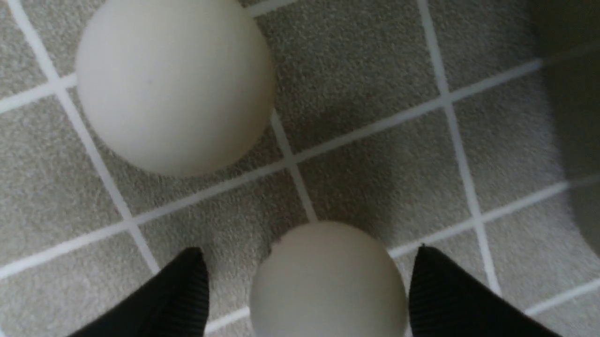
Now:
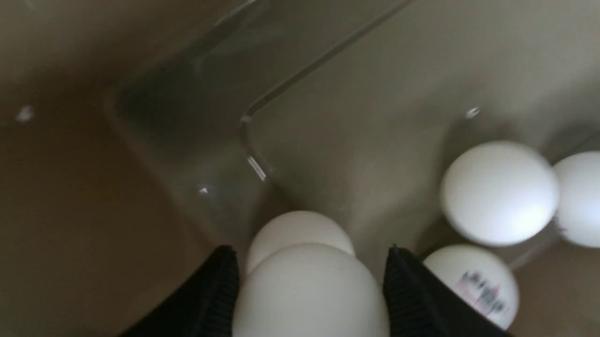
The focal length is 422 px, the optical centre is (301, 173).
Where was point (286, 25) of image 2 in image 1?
out of view
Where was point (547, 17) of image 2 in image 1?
out of view
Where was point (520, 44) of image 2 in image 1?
out of view
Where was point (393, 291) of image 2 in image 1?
on the gripper
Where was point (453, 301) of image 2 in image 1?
on the gripper
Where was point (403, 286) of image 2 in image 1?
on the gripper
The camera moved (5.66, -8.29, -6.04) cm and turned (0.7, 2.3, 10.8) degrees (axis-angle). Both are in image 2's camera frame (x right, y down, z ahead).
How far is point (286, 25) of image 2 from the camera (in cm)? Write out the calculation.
In image 1: out of view, so can't triangulate
Depth ≈ 15.3 cm
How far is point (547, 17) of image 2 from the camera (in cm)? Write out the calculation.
In image 1: out of view, so can't triangulate
Depth ≈ 17.6 cm
